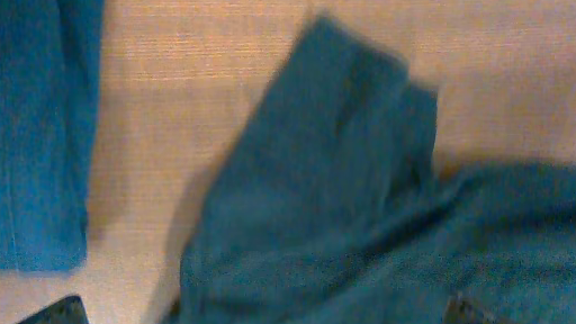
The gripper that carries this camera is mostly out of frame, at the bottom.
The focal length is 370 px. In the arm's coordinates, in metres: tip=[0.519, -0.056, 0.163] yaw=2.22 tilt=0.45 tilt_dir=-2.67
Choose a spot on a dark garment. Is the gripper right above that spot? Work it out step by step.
Dark garment: pixel (340, 241)
Going straight down, the gripper lands at: (247, 228)
Error right in the picture: about 0.068 m
Error up in the picture: about -0.010 m
Picture right, in the arm's axes = (cos(yaw), sin(yaw)) = (cos(2.22), sin(2.22)) = (-0.605, 0.797)
Picture up, in the arm's axes = (-sin(yaw), cos(yaw)) = (-0.797, -0.605)
Move = error right * picture right + error up * picture up = 0.068 * (-0.605, 0.797) + (-0.010) * (-0.797, -0.605) = (-0.033, 0.060) m
New position = tip + move = (0.519, -0.056) + (-0.033, 0.060) = (0.486, 0.004) m
Length of the move = sqrt((-0.033)^2 + 0.060^2) = 0.068 m
Lined up (within 0.02 m)? 0.068 >= 0.02, so no
